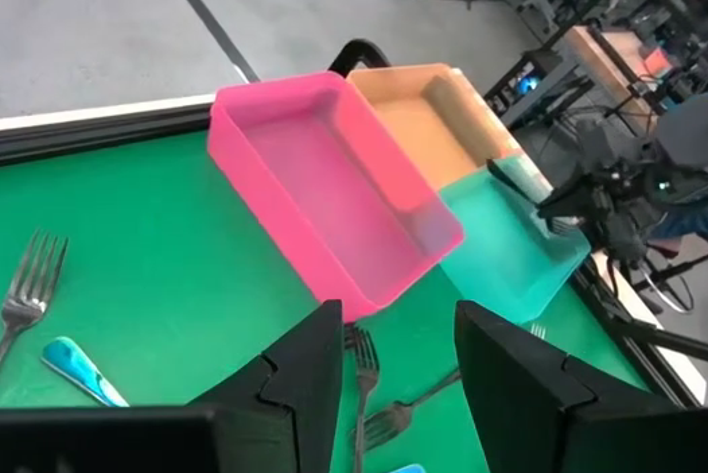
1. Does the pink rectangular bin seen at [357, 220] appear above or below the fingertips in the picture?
above
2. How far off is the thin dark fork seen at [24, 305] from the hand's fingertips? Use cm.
30.3 cm
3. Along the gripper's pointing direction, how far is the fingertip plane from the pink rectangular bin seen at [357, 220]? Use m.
0.395 m
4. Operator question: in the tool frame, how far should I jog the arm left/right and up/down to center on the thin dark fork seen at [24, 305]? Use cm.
23.9 cm left / 8.4 cm down
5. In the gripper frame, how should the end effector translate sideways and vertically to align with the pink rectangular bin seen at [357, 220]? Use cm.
1.4 cm left / 9.3 cm down
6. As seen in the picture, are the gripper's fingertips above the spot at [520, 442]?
yes
